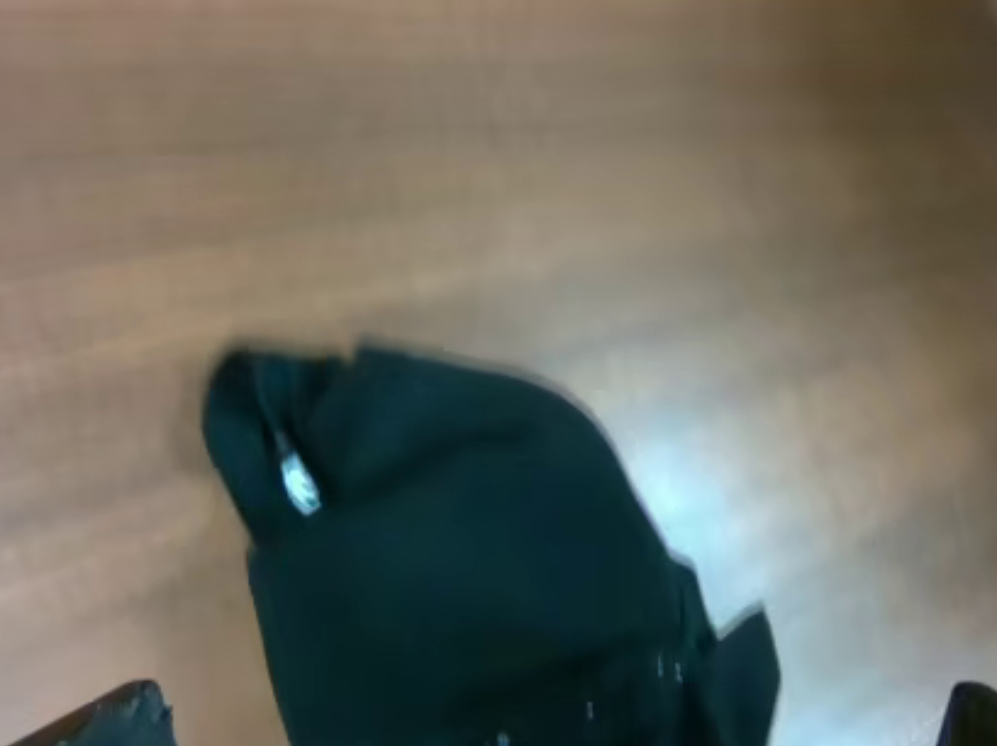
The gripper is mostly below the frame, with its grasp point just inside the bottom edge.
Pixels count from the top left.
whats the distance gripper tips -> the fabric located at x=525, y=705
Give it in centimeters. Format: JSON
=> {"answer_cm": 19.8}
